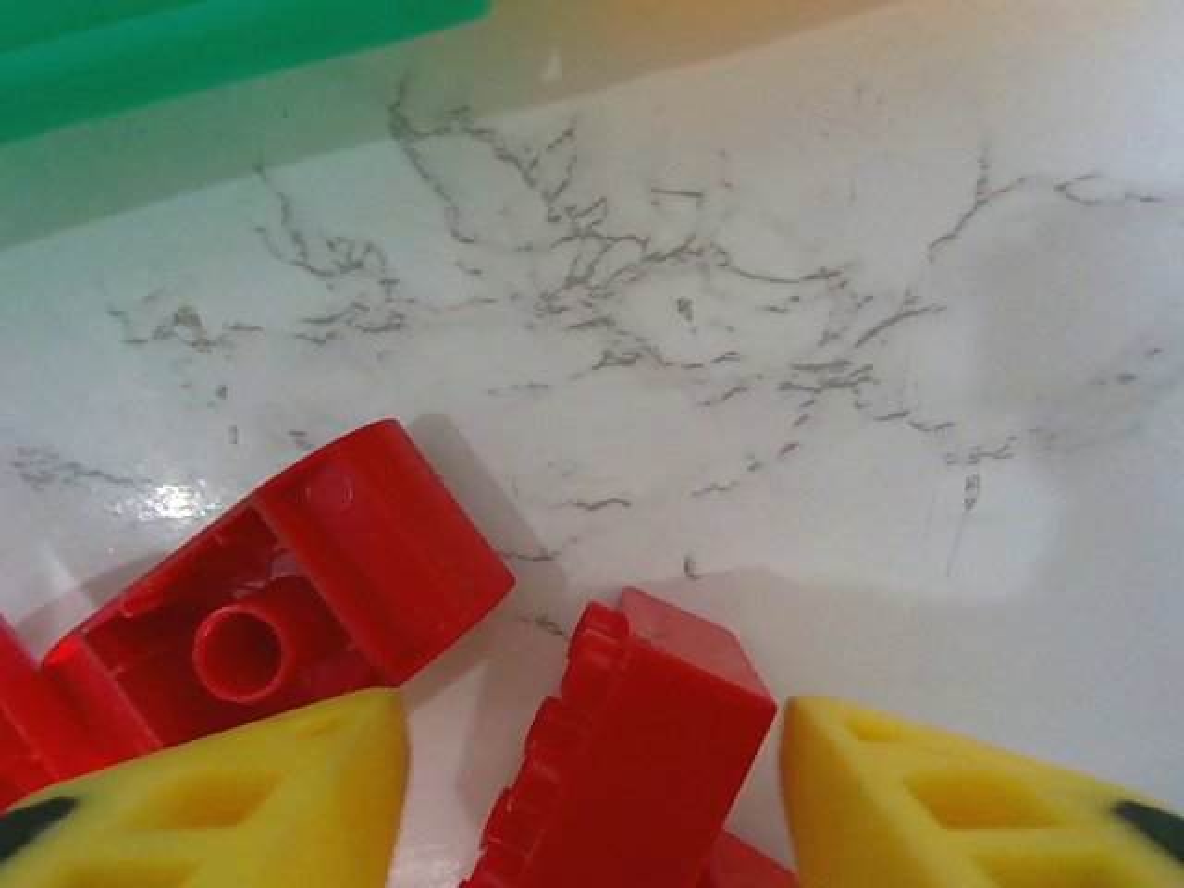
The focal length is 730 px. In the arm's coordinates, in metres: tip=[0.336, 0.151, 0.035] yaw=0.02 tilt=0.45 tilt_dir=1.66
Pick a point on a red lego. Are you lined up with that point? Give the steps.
Red lego: at (642, 748)
Going straight down, the gripper lands at: (596, 730)
Gap right in the image ≈ 0.006 m
Gap up in the image ≈ 0.000 m
Image right, in the arm's axes = (cos(yaw), sin(yaw)) = (cos(0.02), sin(0.02)) = (1.000, 0.020)
Image up, in the arm's axes = (-sin(yaw), cos(yaw)) = (-0.020, 1.000)
Move = gap right * image right + gap up * image up = 0.006 * (1.000, 0.020) + 0.000 * (-0.020, 1.000) = (0.006, 0.000) m
Goal = tip + move = (0.336, 0.151) + (0.006, 0.000) = (0.342, 0.151) m
Length of the move = sqrt(0.006^2 + 0.000^2) = 0.006 m
Lined up (within 0.02 m)? 0.006 < 0.02, so yes
